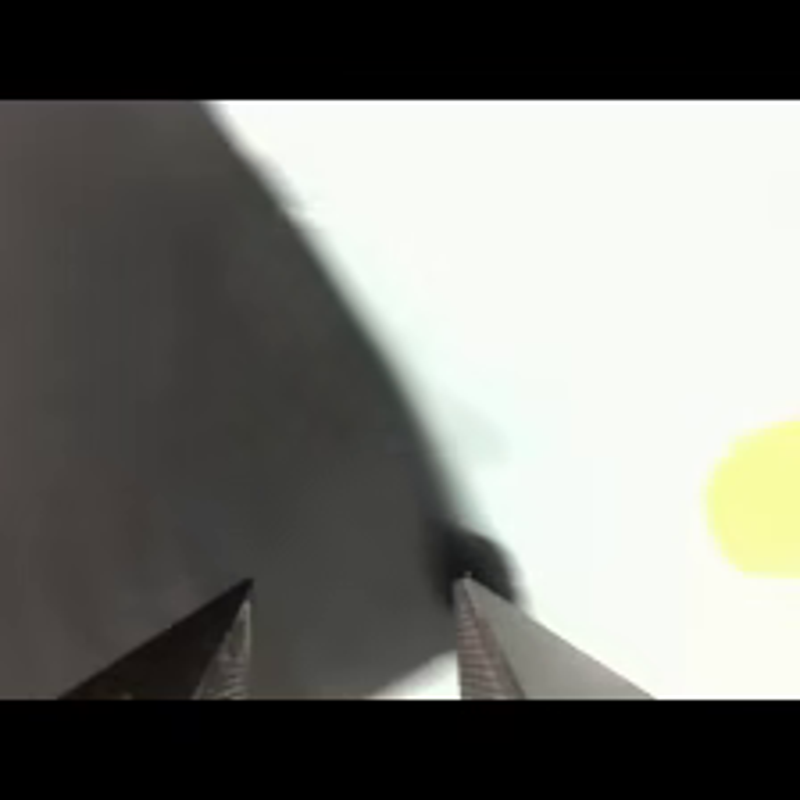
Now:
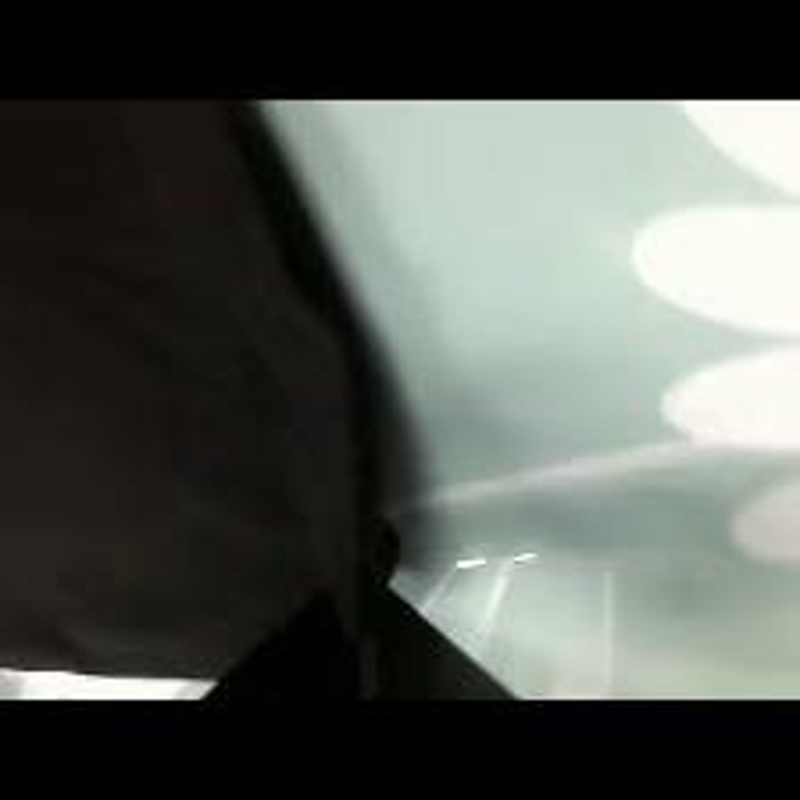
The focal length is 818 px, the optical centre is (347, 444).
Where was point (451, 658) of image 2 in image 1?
on the gripper
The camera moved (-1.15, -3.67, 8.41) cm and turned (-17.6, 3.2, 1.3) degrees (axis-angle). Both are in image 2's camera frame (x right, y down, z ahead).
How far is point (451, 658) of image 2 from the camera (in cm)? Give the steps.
Same point in image 1: it moves with the camera, so can't triangulate
Estimated depth ≈ 14.6 cm
